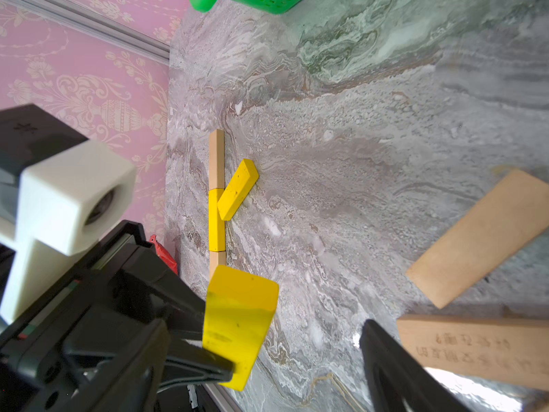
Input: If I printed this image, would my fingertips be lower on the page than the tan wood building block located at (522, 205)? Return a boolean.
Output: True
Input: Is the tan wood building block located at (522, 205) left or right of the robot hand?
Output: Right
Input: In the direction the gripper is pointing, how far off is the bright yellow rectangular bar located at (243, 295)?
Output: 0.3 in
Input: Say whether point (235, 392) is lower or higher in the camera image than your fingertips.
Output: Lower
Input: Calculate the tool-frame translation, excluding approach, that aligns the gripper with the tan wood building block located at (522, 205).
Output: Right: 4.8 in, up: 1.5 in
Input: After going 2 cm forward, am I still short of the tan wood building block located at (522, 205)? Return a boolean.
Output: True
